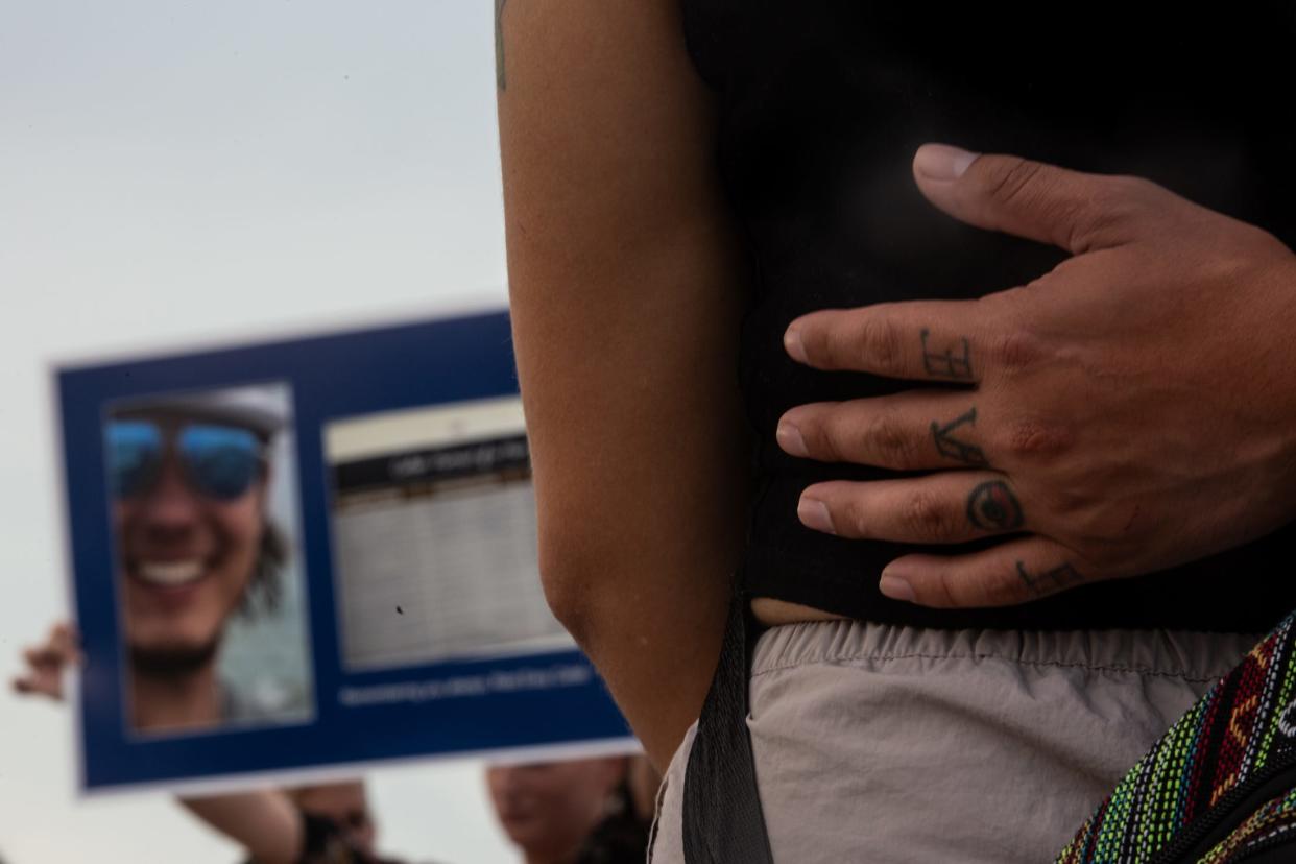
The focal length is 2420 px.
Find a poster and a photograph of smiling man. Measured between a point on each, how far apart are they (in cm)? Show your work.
Poster: pixel (311, 561), depth ~ 232.2 cm
Photograph of smiling man: pixel (208, 559), depth ~ 236.0 cm
Difference in the image plane ~ 10.7 cm
Depth difference = 236.0 - 232.2 = 3.8 cm
Straight-line distance = sqrt(difference in the image plane**2 + depth difference**2) = sqrt(10.7**2 + 3.8**2) = 11.4 cm
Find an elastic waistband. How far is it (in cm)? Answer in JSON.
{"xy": [1005, 648], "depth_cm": 116.8}
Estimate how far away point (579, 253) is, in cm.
122.7
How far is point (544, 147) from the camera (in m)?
1.233
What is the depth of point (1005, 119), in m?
1.173
